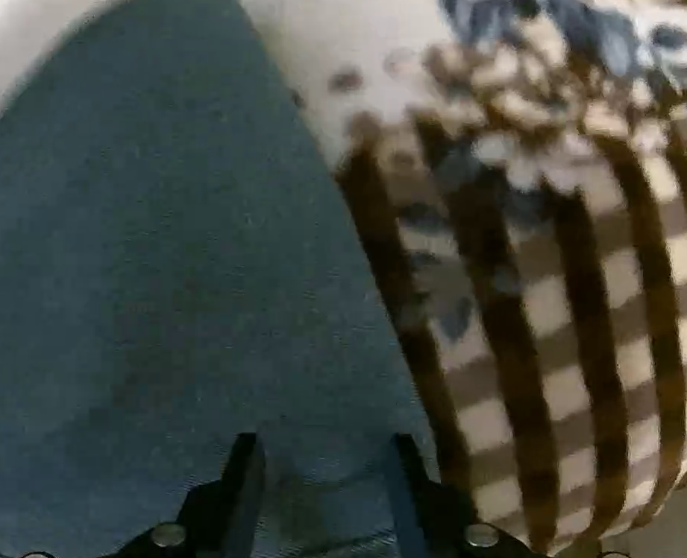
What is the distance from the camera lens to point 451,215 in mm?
173

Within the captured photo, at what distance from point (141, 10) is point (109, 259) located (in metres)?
0.111

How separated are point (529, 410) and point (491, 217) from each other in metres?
0.078

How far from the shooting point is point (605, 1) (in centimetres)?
18.2

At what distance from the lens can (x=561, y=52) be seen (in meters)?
0.180

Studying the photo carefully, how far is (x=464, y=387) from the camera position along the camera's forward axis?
170mm

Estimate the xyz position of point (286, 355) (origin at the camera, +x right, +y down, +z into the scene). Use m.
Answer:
(-0.019, 0.025, 0.151)

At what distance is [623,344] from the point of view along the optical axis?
0.169m

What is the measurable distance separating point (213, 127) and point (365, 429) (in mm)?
120

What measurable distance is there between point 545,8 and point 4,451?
1.092 feet

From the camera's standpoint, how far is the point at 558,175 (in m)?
0.172

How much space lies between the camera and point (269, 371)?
0.150 m

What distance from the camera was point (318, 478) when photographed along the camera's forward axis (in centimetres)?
14.3

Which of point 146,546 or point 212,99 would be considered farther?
point 212,99

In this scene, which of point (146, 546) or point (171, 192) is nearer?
point (146, 546)

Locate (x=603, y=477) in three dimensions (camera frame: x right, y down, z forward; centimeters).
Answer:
(12.1, 8.7, 17.4)

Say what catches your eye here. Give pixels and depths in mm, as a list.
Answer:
- brown-and-white checked blanket (664, 309): 168 mm
